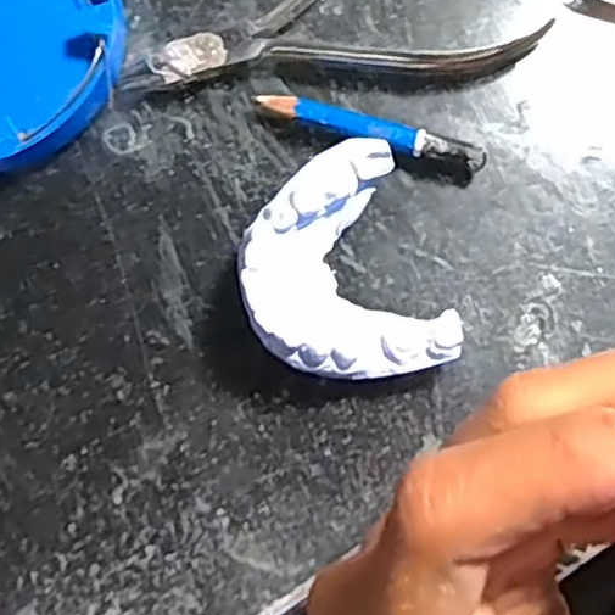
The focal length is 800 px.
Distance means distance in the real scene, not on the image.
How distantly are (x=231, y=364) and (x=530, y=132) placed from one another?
0.106 meters

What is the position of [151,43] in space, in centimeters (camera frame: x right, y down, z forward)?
(-4.5, -7.8, 22.8)

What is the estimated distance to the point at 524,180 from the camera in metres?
0.221

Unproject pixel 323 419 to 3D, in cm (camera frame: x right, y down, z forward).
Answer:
(0.5, 2.7, 22.6)

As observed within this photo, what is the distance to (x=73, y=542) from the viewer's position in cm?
23.2

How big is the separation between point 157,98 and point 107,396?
83 millimetres

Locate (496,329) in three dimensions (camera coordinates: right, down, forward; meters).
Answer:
(0.053, 0.004, 0.222)

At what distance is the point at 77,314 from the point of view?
23.2 centimetres

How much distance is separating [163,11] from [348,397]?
123mm

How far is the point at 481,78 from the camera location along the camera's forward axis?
22.2 cm

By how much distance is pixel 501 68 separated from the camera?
0.728 feet

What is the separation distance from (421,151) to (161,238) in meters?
0.077

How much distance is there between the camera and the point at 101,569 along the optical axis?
23.2cm

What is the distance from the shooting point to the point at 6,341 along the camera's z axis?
0.234 meters

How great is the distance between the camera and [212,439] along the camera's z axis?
0.749 ft

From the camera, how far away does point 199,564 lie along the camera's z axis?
0.752 ft
